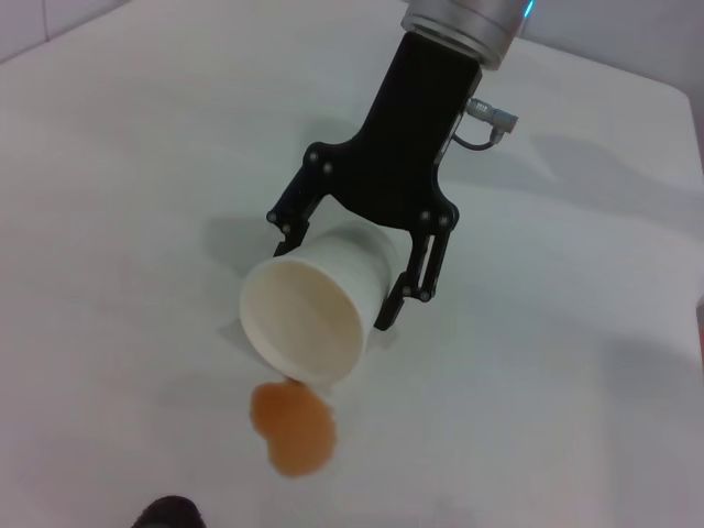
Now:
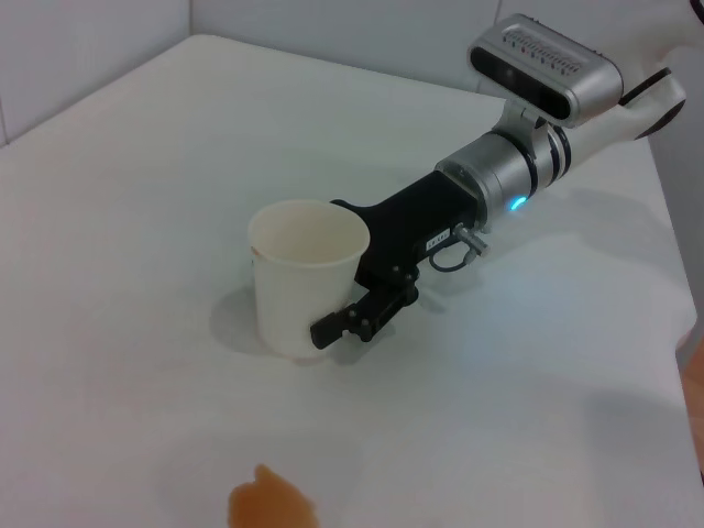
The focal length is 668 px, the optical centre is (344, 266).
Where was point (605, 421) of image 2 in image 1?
[618, 367]
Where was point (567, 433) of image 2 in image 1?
[579, 374]
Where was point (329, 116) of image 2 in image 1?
[369, 46]
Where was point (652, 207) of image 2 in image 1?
[687, 168]
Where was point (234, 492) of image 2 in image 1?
[258, 388]
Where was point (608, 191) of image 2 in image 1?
[645, 149]
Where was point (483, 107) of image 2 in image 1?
[526, 52]
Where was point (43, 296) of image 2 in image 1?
[79, 192]
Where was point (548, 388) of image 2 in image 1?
[565, 330]
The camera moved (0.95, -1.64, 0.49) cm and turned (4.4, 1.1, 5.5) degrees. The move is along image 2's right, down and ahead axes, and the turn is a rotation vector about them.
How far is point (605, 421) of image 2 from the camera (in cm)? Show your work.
Same point in image 1: (618, 367)
Lens distortion: small
With the camera's turn undone = (618, 367) rotated by (-4.4, -1.1, -5.5) degrees = (618, 393)
Shift in y = 393 - 421 = -28 px
Pixels from centre = 393 - 266 = 127 px
Depth = (focal length * move down - pixels from centre * move ahead) / shift = (668 * (-1.64) - 127 * 0.49) / (-28) = (-1095.52 - 62.23) / (-28) = -1157.75 / (-28) = 41.3 cm
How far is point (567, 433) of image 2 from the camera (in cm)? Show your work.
Same point in image 1: (579, 374)
Lens distortion: small
With the camera's turn undone = (579, 374) rotated by (-4.4, -1.1, -5.5) degrees = (580, 404)
Shift in y = 404 - 433 = -29 px
Pixels from centre = 404 - 266 = 138 px
Depth = (focal length * move down - pixels from centre * move ahead) / shift = (668 * (-1.64) - 138 * 0.49) / (-29) = (-1095.52 - 67.62) / (-29) = -1163.14 / (-29) = 40.1 cm
